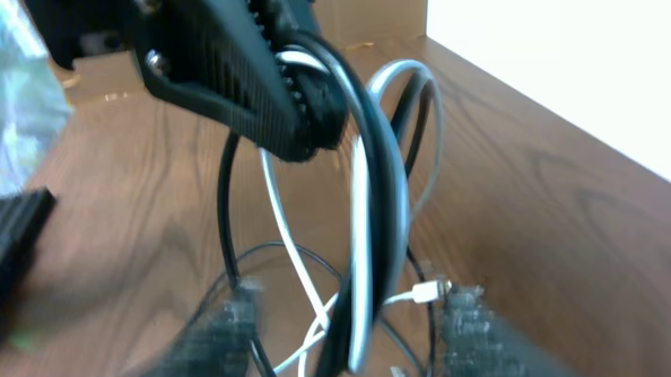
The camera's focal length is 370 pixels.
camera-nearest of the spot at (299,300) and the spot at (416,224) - the spot at (299,300)
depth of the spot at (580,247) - 35.3 centimeters
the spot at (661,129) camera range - 41.4 centimeters
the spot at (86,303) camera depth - 36.9 centimeters
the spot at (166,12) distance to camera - 11.0 centimeters
